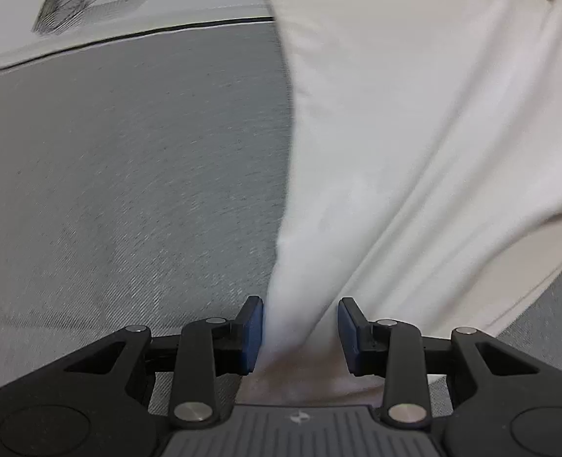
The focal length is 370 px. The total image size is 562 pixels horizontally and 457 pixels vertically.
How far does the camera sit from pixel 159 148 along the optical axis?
0.207 metres

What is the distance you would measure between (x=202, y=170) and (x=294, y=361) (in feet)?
0.382

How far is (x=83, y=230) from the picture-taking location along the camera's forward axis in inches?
7.57

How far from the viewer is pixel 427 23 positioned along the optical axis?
238 mm

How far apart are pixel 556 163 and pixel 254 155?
0.694 ft

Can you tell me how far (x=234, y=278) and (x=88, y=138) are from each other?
0.132 metres

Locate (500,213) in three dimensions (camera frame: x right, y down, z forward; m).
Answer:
(0.131, -0.008, 0.190)

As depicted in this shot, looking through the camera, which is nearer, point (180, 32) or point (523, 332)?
point (523, 332)

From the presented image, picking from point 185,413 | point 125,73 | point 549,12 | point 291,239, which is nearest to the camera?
point 185,413

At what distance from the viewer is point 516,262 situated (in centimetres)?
18.7

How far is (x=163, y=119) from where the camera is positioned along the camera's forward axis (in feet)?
0.698

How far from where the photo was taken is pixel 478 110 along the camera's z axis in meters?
0.214

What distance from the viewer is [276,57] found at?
8.97 inches

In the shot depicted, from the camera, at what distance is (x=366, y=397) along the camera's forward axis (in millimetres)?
158

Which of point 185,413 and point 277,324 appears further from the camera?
point 277,324

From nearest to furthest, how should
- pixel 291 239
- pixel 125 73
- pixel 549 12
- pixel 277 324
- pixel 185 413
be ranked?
1. pixel 185 413
2. pixel 277 324
3. pixel 291 239
4. pixel 125 73
5. pixel 549 12

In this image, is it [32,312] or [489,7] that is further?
[489,7]

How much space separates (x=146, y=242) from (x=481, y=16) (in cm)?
31.9

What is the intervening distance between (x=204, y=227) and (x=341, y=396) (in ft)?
0.369

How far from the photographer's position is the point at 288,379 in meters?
0.159

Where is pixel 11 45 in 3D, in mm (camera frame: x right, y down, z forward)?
(-248, -160, 230)

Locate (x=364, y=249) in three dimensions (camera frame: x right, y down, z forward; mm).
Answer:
(42, 11, 182)

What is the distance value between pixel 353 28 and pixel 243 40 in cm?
8.1
